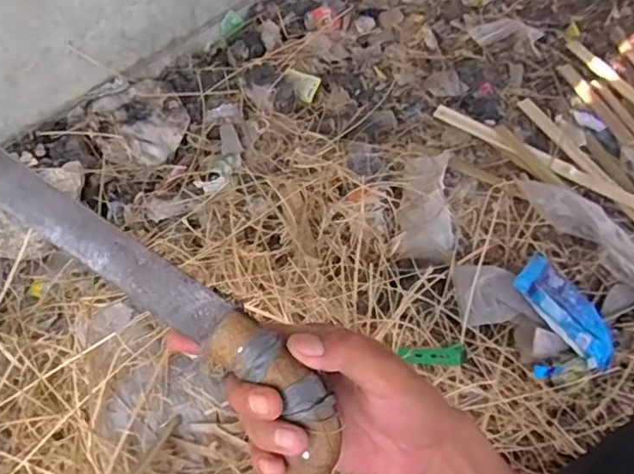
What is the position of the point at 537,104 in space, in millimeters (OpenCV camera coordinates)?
(458, -275, 1291)

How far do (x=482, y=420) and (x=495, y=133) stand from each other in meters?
0.576

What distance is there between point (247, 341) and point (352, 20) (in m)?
1.342

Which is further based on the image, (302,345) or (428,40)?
(428,40)

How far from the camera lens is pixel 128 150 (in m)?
1.129

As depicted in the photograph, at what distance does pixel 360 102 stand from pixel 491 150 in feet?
1.021

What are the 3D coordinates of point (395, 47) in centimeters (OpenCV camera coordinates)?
(18.5, -45.7, 146.4)

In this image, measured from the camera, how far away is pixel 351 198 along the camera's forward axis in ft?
3.610

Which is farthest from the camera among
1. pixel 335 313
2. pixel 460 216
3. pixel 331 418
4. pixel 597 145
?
pixel 597 145

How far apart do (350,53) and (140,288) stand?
122.7cm

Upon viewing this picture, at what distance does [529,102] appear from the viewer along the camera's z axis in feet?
4.205

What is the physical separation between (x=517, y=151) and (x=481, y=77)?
0.914ft

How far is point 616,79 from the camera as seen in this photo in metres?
1.340

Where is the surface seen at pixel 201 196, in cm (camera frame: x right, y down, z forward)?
(-22.7, -7.9, 113.6)

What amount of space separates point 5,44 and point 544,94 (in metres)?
1.087

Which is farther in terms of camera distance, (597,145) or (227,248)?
(597,145)

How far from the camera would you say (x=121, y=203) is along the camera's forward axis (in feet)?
3.679

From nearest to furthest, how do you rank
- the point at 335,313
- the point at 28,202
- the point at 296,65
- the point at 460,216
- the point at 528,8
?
the point at 28,202 → the point at 335,313 → the point at 460,216 → the point at 296,65 → the point at 528,8

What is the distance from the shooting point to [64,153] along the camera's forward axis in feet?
3.754

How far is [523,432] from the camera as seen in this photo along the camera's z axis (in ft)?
2.903

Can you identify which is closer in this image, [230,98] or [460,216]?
[460,216]

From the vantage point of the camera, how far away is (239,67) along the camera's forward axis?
1348 millimetres

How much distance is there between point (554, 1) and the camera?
154.6 cm
